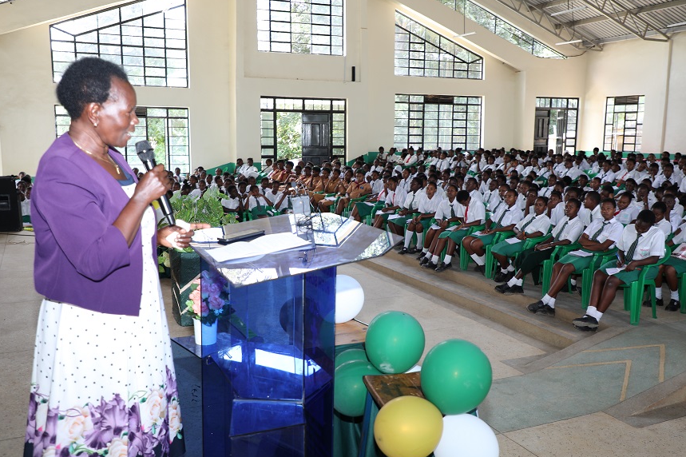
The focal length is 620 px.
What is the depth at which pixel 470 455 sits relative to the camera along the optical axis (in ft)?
6.28

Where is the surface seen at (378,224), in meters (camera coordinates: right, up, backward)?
(0.50, 0.05, -8.70)

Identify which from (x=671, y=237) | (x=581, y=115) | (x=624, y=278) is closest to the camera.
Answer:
(x=624, y=278)

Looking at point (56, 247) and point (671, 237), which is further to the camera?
point (671, 237)

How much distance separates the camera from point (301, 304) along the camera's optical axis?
5.85 ft

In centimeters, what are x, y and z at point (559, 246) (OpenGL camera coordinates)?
(204, -17, -582)

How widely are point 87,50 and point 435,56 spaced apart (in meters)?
9.80

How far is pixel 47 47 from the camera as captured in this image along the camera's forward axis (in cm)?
1535

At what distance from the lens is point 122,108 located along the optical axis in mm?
1570

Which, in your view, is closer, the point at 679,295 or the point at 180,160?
the point at 679,295

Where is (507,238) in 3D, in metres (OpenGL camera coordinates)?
(1.72, -0.10, -6.47)

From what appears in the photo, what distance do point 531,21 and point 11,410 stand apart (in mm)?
18703

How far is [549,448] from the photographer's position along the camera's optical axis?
2.90m

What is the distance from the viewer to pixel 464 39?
18.8m

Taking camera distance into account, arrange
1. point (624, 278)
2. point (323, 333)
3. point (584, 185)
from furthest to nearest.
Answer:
point (584, 185) > point (624, 278) > point (323, 333)

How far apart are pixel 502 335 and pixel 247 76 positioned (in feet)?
44.1

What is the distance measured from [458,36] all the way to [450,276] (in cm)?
1264

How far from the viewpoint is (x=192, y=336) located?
3457 mm

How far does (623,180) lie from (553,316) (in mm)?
5794

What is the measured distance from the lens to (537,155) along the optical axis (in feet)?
47.3

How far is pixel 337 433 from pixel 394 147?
16.7m

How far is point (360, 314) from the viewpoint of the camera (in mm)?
5510

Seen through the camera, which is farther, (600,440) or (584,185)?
(584,185)
